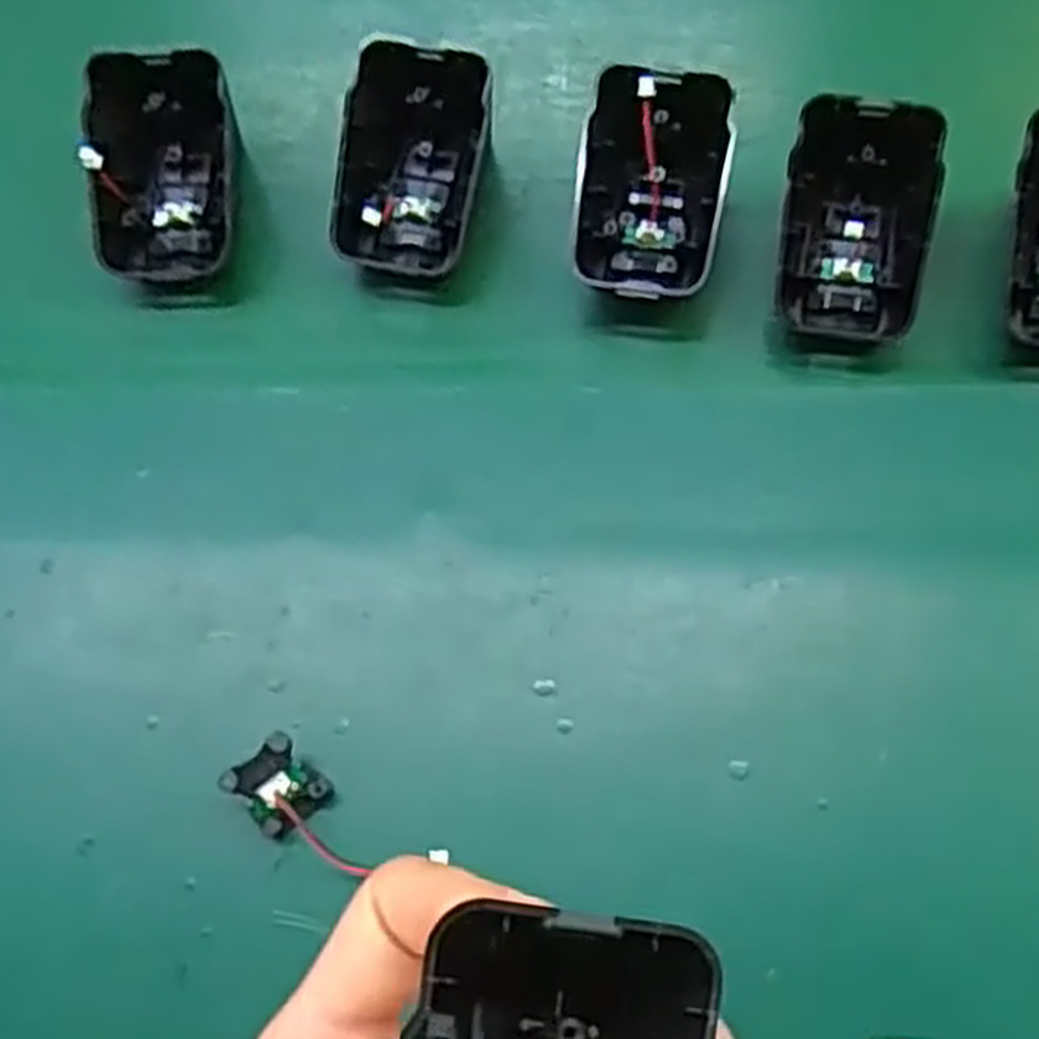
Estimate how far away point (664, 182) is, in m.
0.34
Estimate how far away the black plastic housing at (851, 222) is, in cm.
35.4
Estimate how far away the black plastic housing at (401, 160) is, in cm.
36.8
